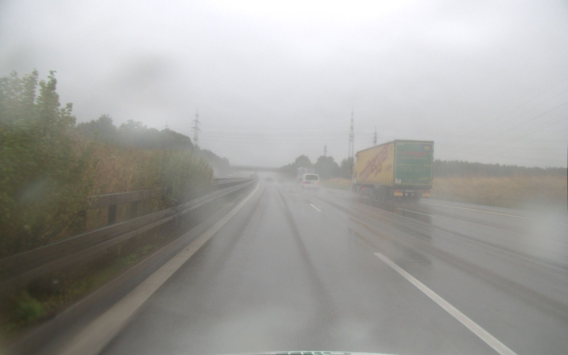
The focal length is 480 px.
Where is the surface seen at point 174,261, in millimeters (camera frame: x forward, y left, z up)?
(8458, 2012, -1469)

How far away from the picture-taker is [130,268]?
7.08 m

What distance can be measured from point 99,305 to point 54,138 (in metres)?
1.98

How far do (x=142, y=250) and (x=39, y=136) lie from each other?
409 cm

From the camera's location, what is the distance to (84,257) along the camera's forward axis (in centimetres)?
554

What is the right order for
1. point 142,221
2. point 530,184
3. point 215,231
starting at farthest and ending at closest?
1. point 530,184
2. point 215,231
3. point 142,221

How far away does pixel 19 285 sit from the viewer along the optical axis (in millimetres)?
4303

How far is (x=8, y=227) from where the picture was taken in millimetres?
3972

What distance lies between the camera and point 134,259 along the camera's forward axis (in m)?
7.80

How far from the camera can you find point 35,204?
13.4 ft

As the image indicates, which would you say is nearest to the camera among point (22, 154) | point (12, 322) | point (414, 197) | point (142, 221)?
point (22, 154)

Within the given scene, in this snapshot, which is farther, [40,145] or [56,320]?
[56,320]

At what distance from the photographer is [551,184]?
32355 mm

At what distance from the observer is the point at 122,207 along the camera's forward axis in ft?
32.2

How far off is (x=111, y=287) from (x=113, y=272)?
2.31 feet

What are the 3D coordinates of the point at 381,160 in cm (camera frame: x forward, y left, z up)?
(2988, -582, 85)

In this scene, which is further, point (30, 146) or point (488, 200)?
point (488, 200)

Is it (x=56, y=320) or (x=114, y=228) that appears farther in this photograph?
(x=114, y=228)

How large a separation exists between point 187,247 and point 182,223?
8.70 feet

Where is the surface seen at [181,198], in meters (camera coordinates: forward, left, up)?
(11.78, 2.65, -0.55)

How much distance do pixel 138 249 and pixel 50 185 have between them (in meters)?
4.53

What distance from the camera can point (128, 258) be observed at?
772 cm

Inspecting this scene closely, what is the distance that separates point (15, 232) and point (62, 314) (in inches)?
39.9
